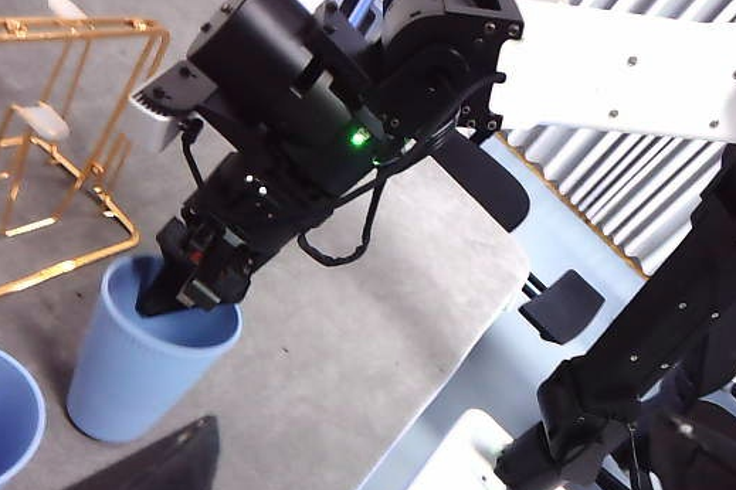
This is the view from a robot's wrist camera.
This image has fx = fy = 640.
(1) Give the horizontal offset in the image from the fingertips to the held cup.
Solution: 17.1cm left, approximately.
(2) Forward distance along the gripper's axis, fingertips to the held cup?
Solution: Estimated 21.6cm.
